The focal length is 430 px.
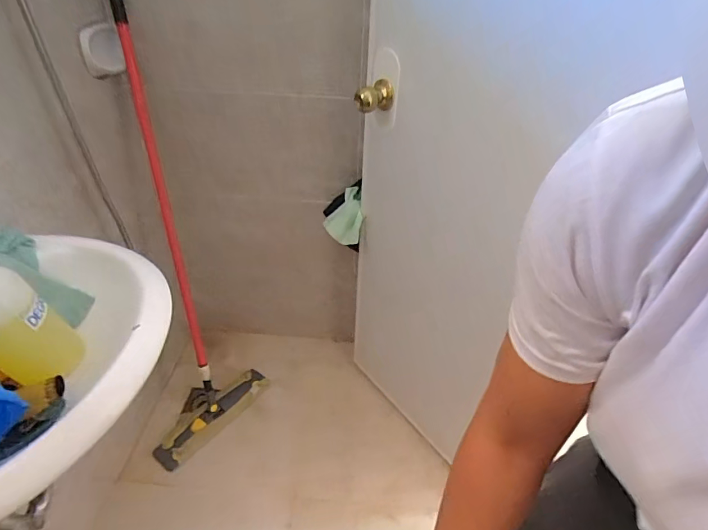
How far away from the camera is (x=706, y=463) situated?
196mm

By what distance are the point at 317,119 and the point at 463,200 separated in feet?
1.523

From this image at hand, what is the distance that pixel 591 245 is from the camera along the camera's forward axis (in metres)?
0.227

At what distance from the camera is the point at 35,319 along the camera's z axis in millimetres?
548

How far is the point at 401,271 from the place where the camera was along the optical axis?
51.07 inches

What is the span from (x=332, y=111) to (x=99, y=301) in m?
0.678

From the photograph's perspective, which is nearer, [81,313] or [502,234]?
[81,313]

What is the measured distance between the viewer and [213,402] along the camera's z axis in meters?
1.371

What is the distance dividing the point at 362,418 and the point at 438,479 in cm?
31.2

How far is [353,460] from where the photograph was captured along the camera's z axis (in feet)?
4.105

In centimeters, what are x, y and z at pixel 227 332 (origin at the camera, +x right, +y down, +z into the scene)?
(-44.4, 23.7, 149.6)

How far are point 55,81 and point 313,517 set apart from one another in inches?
43.95

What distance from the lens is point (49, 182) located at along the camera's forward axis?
83.0 centimetres

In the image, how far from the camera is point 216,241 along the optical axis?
1.306 metres

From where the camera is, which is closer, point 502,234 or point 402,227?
point 402,227

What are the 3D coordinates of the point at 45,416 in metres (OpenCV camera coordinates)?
(-0.397, 0.196, 0.550)

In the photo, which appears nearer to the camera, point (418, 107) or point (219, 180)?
point (418, 107)

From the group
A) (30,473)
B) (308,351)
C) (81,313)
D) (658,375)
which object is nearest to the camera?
(658,375)

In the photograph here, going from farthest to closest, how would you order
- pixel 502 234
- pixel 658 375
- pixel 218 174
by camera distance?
pixel 502 234 > pixel 218 174 > pixel 658 375

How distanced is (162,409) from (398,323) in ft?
2.594

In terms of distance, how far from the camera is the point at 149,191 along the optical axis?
129.0 centimetres

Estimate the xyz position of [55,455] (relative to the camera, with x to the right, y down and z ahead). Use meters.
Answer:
(-0.307, 0.197, 0.441)

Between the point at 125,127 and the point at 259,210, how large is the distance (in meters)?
0.408
